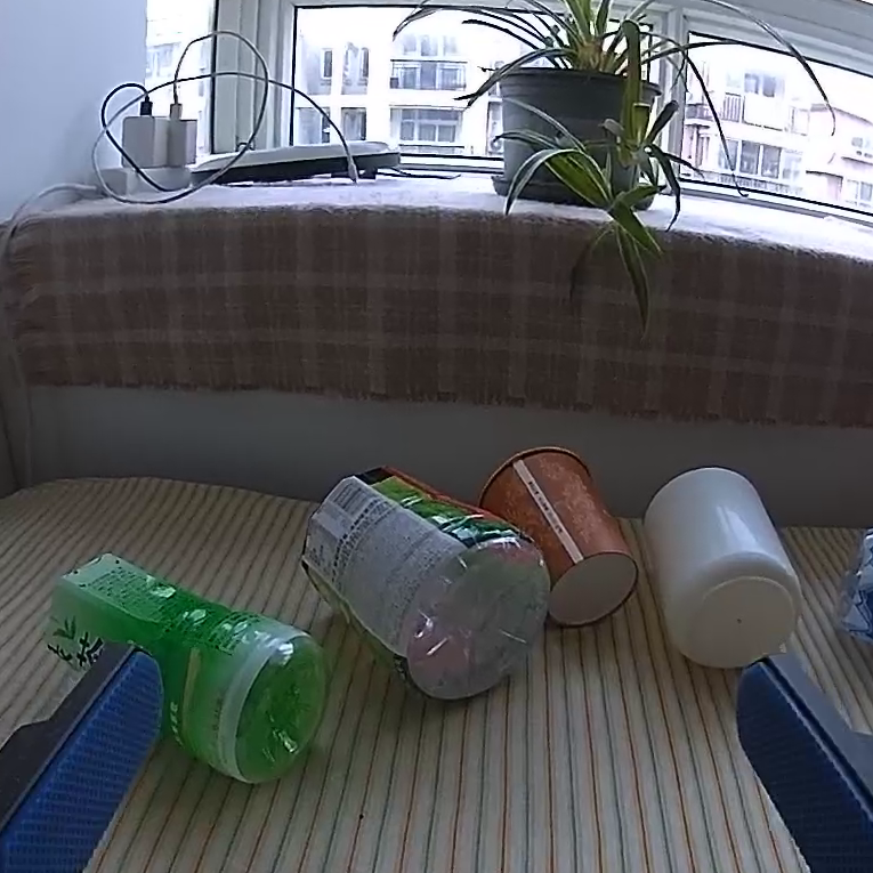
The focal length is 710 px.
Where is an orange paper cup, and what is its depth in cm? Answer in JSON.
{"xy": [562, 534], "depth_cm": 34.1}
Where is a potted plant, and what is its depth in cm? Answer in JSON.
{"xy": [579, 100], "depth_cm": 50.2}
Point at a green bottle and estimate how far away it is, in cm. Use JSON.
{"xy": [202, 660], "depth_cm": 23.3}
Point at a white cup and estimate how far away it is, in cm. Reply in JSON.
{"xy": [721, 563], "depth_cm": 30.2}
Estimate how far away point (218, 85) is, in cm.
97.3
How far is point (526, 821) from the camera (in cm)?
24.3
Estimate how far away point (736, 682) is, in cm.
31.5
